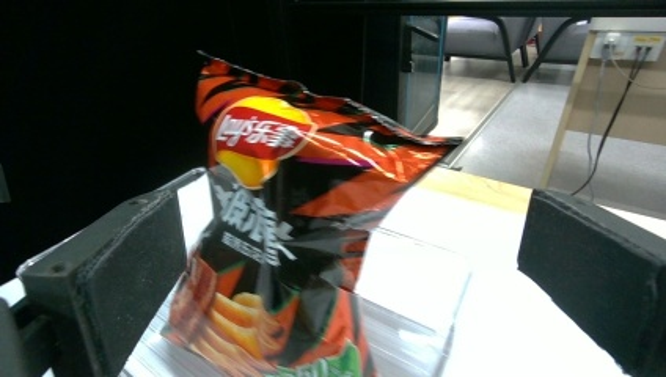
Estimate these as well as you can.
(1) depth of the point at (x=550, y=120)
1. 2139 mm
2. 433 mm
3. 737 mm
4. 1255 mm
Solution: 1. 2139 mm
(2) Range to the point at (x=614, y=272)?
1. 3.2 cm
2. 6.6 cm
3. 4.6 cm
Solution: 2. 6.6 cm
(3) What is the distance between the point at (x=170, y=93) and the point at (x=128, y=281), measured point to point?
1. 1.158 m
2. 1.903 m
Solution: 1. 1.158 m
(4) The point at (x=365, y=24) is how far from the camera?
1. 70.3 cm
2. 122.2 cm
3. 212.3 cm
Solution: 2. 122.2 cm
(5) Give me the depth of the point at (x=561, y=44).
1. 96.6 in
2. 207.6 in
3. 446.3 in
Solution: 1. 96.6 in
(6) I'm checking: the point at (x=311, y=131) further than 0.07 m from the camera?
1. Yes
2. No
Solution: 1. Yes
